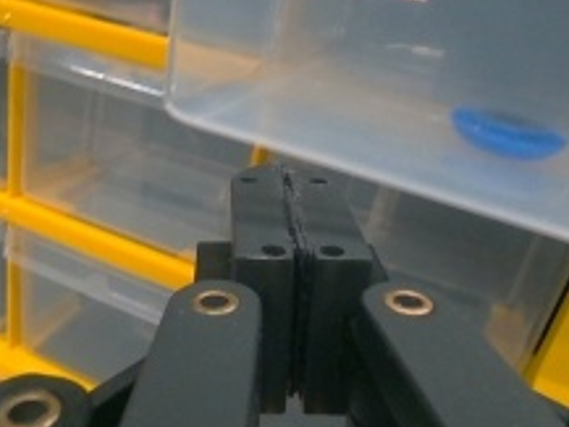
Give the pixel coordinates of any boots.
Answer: I can't tell, because I don't see any boots.
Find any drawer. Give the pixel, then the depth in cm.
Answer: (x=465, y=43), 18.2 cm
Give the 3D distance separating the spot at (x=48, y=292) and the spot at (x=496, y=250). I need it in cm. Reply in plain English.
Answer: The actual distance between the spot at (x=48, y=292) and the spot at (x=496, y=250) is close to 21.6 cm.
